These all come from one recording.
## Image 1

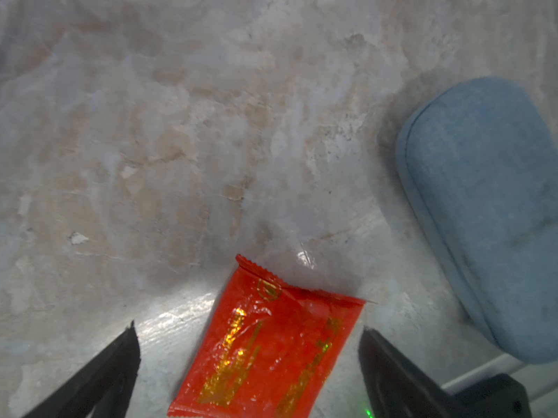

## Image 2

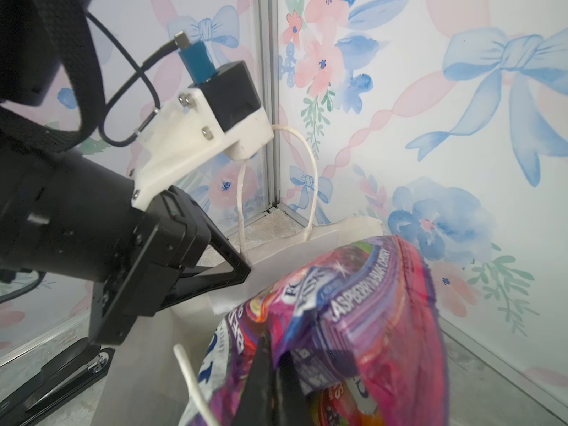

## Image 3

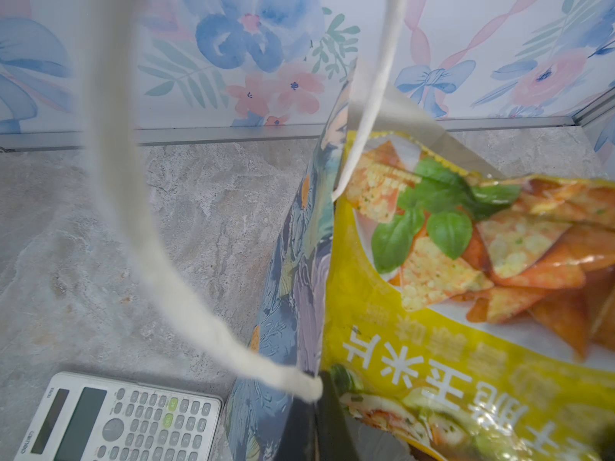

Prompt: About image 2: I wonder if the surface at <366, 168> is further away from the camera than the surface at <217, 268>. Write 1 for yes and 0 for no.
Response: 1

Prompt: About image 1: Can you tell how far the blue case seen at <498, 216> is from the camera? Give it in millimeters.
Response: 130mm

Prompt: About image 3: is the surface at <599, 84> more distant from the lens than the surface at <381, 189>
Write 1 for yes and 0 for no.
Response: 1

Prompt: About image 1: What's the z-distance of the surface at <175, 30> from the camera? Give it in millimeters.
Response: 113mm

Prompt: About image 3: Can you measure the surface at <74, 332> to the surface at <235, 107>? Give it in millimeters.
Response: 333mm

